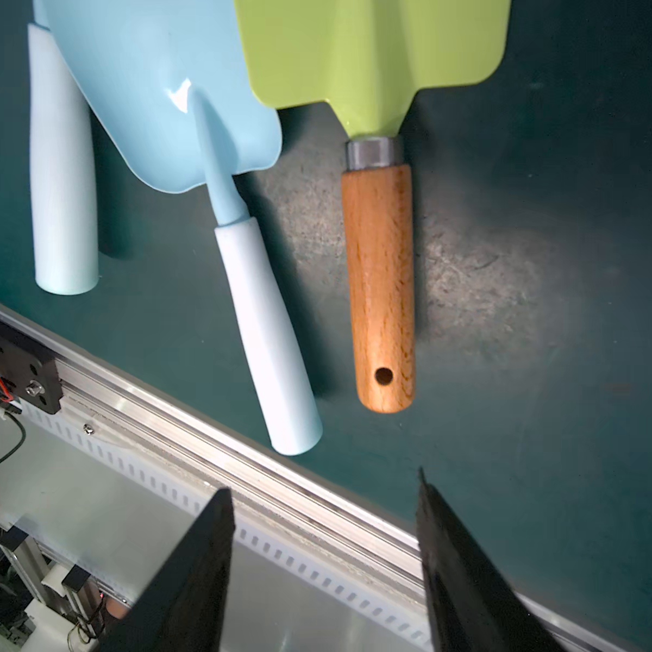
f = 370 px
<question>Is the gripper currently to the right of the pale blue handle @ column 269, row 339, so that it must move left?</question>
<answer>yes</answer>
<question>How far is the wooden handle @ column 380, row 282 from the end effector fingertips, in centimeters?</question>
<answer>6.6 cm</answer>
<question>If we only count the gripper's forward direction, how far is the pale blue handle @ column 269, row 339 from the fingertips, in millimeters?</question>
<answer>69 mm</answer>
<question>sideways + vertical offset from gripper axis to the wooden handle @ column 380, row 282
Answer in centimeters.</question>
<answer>right: 1.5 cm, then up: 4.2 cm</answer>
